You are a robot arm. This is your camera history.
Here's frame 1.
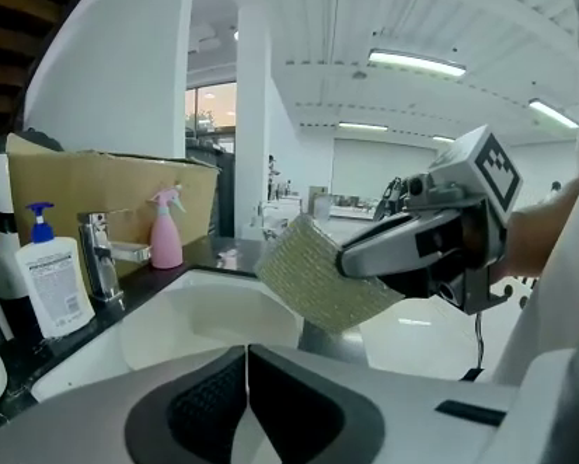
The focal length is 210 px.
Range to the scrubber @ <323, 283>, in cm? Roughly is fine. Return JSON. {"result_cm": 18}
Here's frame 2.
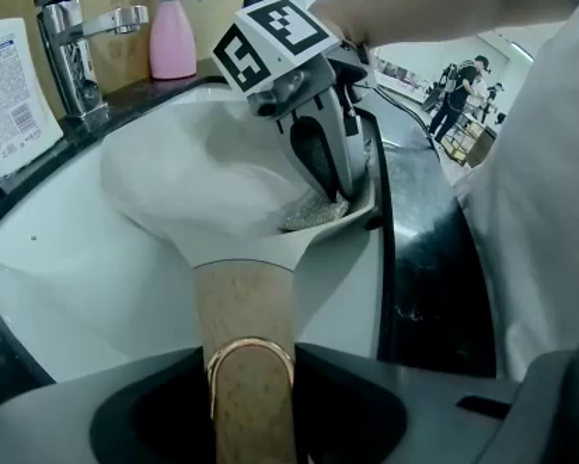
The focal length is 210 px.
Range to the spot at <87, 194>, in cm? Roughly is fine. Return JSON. {"result_cm": 16}
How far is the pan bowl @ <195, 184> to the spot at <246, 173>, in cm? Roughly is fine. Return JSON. {"result_cm": 8}
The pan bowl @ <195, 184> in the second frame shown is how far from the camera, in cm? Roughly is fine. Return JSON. {"result_cm": 27}
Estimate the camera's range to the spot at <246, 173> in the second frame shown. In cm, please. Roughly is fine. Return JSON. {"result_cm": 31}
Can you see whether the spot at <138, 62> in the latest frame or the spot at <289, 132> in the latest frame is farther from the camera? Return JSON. {"result": "spot at <138, 62> in the latest frame"}
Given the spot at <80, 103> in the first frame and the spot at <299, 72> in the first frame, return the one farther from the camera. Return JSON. {"result": "spot at <299, 72> in the first frame"}
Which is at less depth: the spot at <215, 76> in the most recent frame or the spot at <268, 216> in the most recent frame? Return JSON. {"result": "spot at <268, 216> in the most recent frame"}
